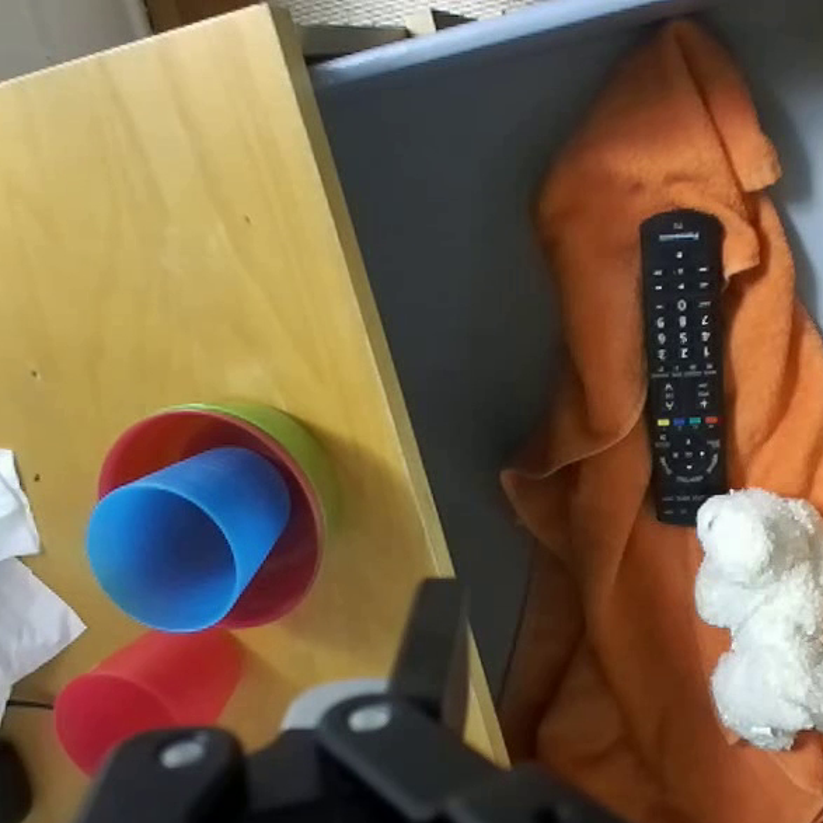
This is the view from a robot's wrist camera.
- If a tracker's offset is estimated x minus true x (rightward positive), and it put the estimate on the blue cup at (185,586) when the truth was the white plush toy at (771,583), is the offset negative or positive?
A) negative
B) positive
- A
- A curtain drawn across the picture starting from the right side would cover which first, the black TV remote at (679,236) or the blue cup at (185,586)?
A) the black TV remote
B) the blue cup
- A
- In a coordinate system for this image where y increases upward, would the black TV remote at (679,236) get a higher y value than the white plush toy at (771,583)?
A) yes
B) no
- A
